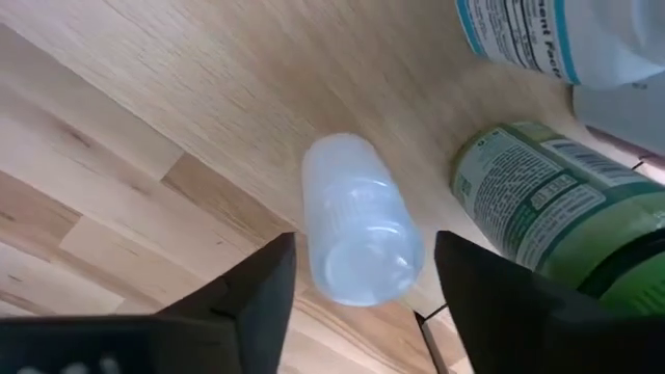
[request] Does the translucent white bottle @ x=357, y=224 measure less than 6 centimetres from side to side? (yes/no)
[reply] yes
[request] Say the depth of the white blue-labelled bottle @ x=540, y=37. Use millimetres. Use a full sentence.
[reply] The z-distance from the camera to the white blue-labelled bottle @ x=540, y=37 is 81 millimetres.
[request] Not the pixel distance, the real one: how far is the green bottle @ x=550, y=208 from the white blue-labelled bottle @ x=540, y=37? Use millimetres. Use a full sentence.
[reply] The direct distance between the green bottle @ x=550, y=208 and the white blue-labelled bottle @ x=540, y=37 works out to 48 millimetres.
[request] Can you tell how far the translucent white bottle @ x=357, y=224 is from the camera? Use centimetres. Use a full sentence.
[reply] Measured from the camera, the translucent white bottle @ x=357, y=224 is 9.3 centimetres away.
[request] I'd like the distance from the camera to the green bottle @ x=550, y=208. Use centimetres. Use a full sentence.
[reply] The green bottle @ x=550, y=208 has a depth from the camera of 9.9 centimetres.
